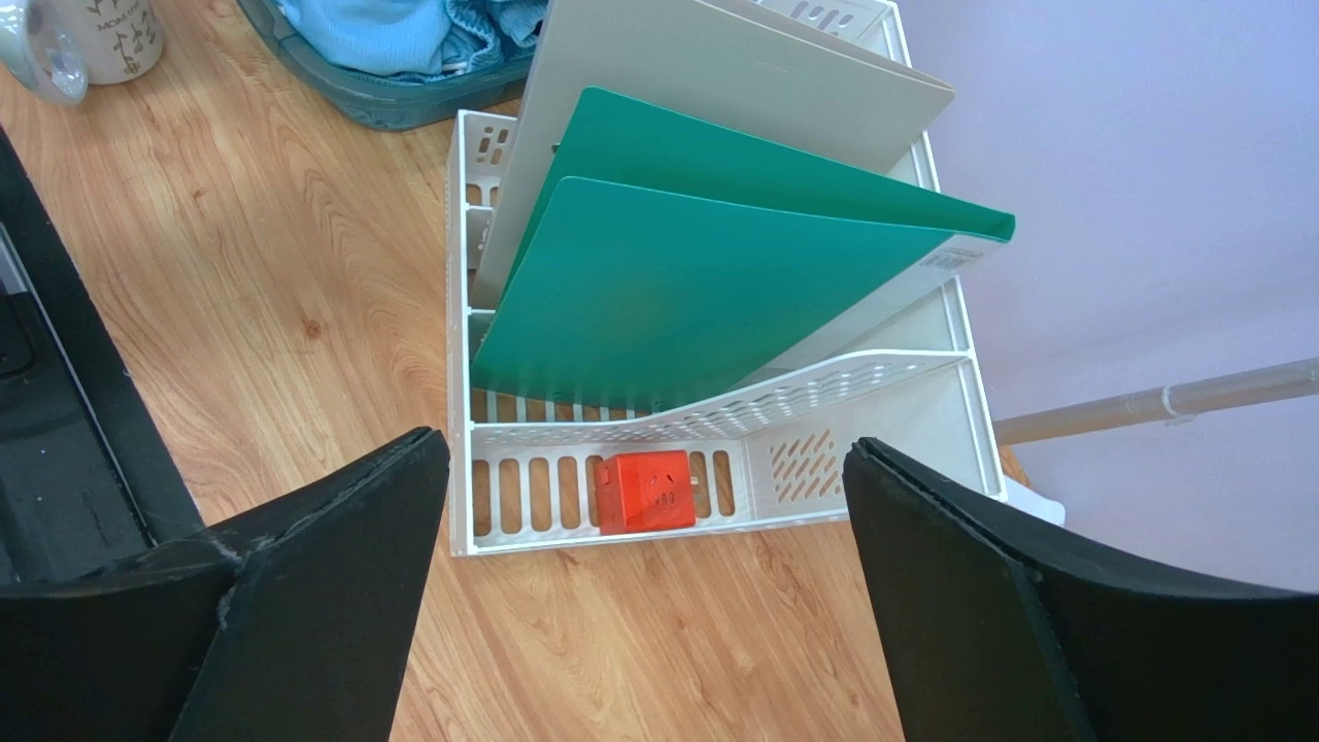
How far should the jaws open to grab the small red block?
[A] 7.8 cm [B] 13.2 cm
[A]

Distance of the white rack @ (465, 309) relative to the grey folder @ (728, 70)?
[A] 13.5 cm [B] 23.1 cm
[B]

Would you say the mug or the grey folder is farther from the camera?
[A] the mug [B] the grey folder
[A]

